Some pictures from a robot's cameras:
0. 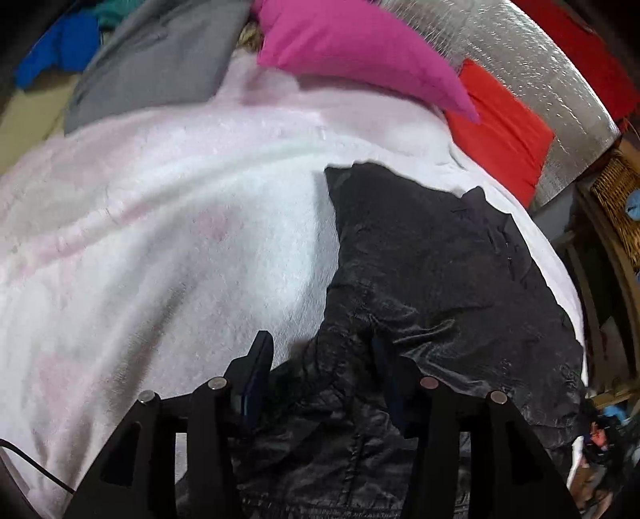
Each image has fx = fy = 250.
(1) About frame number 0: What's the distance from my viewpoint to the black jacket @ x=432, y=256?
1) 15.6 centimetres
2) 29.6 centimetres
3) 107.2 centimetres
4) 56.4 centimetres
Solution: 1
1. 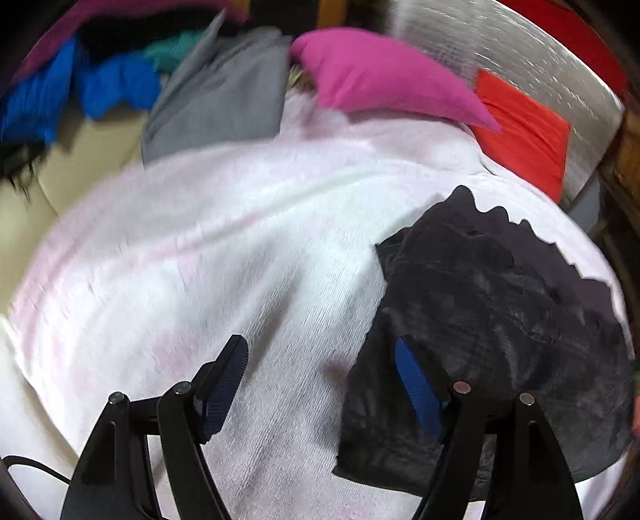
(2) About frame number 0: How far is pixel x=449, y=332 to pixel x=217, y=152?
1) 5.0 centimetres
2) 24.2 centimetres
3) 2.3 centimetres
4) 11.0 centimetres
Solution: 2
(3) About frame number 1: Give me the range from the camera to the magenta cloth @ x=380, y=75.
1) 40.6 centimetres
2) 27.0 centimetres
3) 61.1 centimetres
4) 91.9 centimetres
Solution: 2
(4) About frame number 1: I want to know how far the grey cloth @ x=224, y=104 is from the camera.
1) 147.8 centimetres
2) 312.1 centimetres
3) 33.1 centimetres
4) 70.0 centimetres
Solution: 3
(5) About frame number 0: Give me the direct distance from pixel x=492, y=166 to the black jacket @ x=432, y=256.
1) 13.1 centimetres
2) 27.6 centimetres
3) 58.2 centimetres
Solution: 3
